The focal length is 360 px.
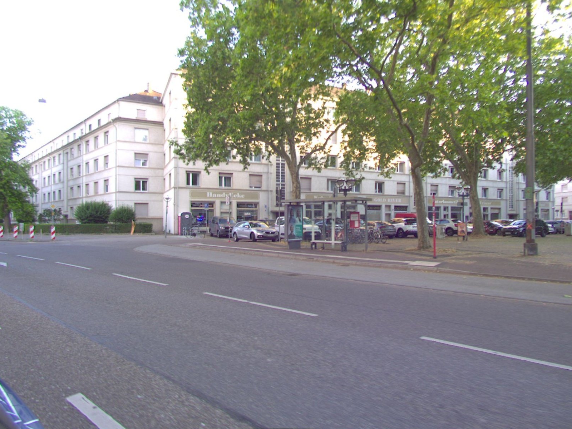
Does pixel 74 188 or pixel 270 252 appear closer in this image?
pixel 270 252

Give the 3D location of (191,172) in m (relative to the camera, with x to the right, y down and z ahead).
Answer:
(-10.06, -4.34, 37.81)

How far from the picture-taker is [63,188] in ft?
194

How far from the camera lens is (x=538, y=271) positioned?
34.9 ft

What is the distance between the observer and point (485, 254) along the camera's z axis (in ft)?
49.3

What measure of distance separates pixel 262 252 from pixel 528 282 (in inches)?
425

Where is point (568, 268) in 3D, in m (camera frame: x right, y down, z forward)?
(8.44, 1.58, 10.68)

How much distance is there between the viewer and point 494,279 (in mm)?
10204

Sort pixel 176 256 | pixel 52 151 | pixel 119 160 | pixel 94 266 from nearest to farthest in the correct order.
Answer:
pixel 94 266
pixel 176 256
pixel 119 160
pixel 52 151

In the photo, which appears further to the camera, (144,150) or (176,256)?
(144,150)

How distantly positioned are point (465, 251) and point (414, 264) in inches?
228

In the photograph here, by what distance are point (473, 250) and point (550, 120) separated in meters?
11.4

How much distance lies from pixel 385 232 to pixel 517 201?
47.1 m

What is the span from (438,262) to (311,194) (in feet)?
103

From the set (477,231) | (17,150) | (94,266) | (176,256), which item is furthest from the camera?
(17,150)

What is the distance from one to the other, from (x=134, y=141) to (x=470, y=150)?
37.7 m

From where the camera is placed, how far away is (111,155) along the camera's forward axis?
44.0 metres

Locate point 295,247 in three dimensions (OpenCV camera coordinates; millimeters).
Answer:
(486, 1643, 18485)

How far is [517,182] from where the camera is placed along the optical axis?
202ft

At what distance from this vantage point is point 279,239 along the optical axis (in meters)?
22.5

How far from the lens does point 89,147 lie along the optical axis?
49593 mm

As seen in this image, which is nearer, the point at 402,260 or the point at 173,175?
the point at 402,260

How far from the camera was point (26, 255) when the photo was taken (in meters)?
16.5
